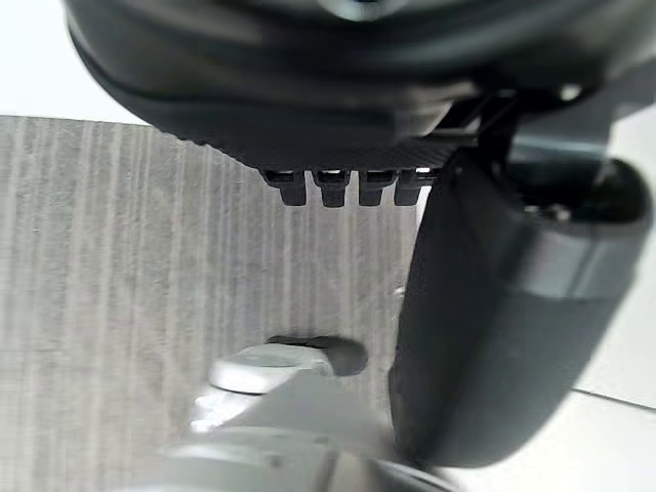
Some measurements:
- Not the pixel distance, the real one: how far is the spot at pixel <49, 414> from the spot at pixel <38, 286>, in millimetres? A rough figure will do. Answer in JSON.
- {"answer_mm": 211}
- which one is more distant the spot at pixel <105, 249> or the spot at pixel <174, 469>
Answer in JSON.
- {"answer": "spot at pixel <105, 249>"}
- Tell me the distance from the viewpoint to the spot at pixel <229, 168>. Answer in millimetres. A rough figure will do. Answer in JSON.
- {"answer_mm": 597}
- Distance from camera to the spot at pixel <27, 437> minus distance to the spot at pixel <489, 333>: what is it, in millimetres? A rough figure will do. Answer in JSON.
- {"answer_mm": 431}
